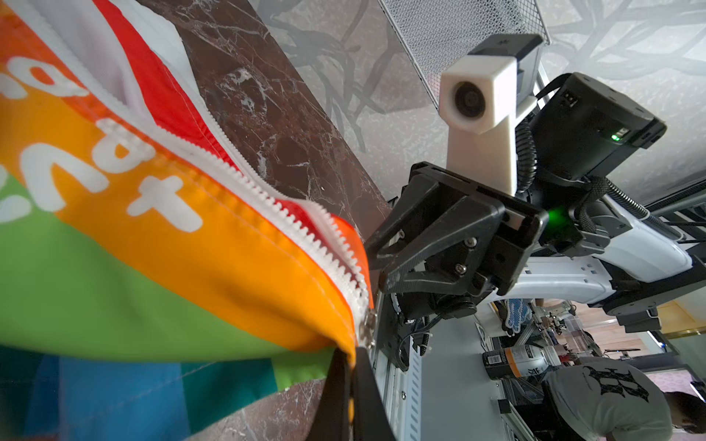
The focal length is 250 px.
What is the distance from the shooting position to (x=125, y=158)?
8.9cm

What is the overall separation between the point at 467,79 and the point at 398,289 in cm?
11.4

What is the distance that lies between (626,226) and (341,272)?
1.060 feet

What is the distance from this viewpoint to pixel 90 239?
0.09 meters

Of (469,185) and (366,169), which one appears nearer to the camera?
(469,185)

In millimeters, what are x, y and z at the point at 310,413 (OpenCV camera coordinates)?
(-39, 172, 235)

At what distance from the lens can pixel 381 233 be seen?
0.16 meters

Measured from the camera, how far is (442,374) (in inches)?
18.28

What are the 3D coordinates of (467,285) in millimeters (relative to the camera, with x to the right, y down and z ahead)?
(83, 44, 176)

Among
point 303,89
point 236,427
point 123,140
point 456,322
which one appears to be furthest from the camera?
point 456,322

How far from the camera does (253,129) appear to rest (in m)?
0.34

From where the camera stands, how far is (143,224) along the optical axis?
85 mm

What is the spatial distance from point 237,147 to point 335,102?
37.3 centimetres

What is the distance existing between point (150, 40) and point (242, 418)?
0.32 metres

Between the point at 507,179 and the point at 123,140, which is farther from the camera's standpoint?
the point at 507,179

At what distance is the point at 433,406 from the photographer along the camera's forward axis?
15.70 inches

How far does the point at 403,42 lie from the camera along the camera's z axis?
41.5 cm

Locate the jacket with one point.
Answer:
(153, 267)
